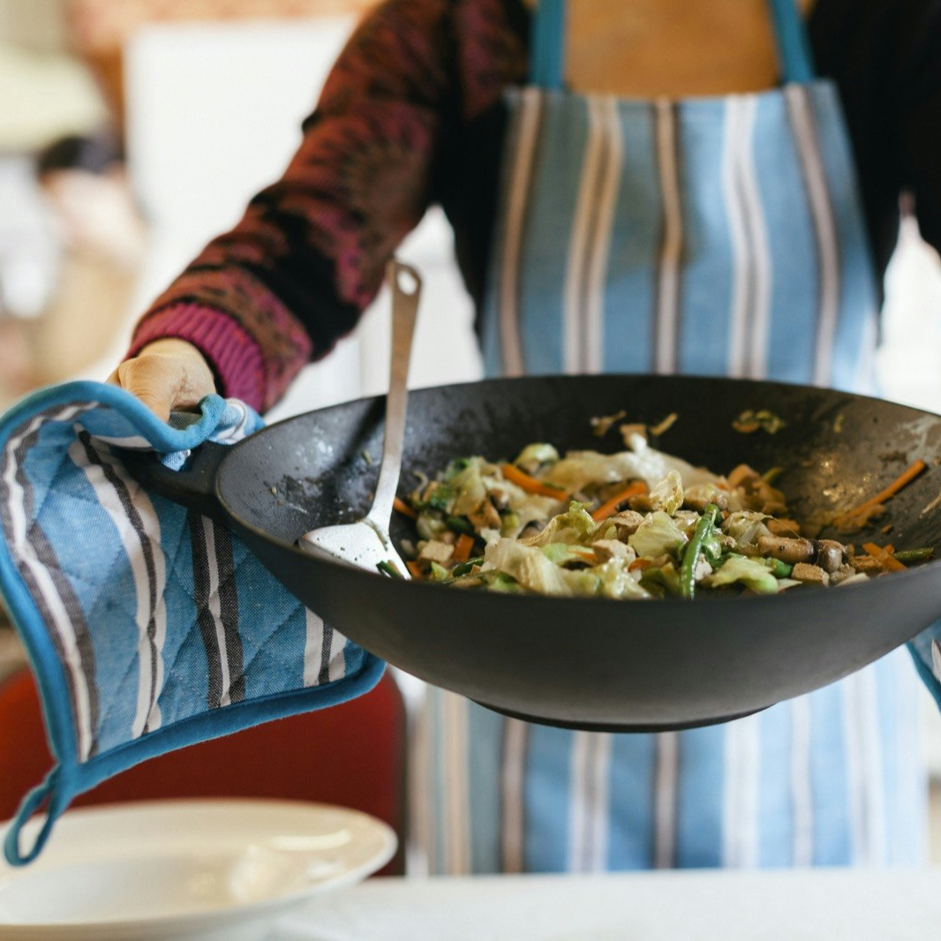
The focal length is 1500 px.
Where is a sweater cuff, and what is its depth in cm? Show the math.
Location: (211, 345)
Edge pixels: (153, 311), (264, 383)
Size in pixels = √((264 − 153)² + (383 − 311)²) = 132 px
Physical size ≈ 6.8 cm
Distance from the camera = focal length × physical size / size in pixels = 1500 × 6.8 / 132 = 77.3 cm
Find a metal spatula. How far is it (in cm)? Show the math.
Location: (379, 517)
Edge pixels: (359, 566), (412, 268)
Size in pixels = √((412 − 359)² + (566 − 268)²) = 303 px
Physical size ≈ 14.1 cm
Distance from the camera = focal length × physical size / size in pixels = 1500 × 14.1 / 303 = 69.8 cm
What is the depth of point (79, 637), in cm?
61.7
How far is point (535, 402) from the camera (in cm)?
79.9
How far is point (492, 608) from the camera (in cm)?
51.8
